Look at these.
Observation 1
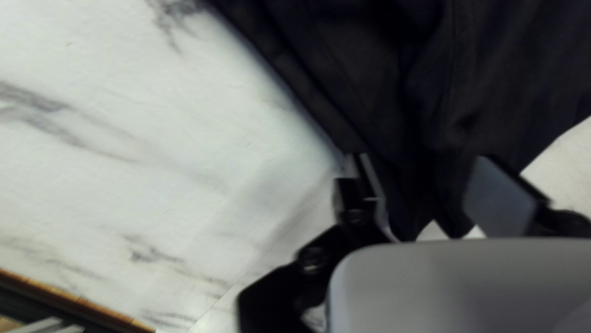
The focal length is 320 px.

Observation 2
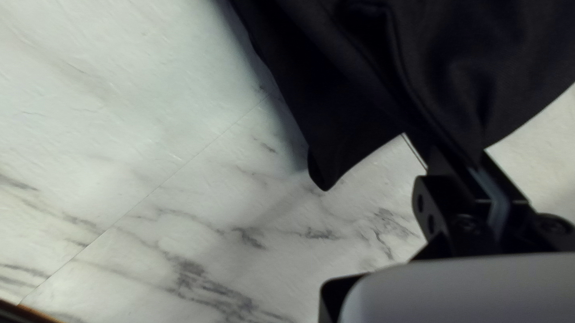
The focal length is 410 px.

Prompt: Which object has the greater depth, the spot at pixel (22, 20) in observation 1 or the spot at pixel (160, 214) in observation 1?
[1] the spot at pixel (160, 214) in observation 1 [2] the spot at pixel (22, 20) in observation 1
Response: 1

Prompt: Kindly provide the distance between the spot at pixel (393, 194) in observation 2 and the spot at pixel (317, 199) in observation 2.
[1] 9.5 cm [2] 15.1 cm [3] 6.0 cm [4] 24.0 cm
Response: 3

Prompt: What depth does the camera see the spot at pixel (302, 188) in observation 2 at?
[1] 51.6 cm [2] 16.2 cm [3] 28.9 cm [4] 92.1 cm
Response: 3

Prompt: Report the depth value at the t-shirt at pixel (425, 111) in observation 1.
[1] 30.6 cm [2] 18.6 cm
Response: 2

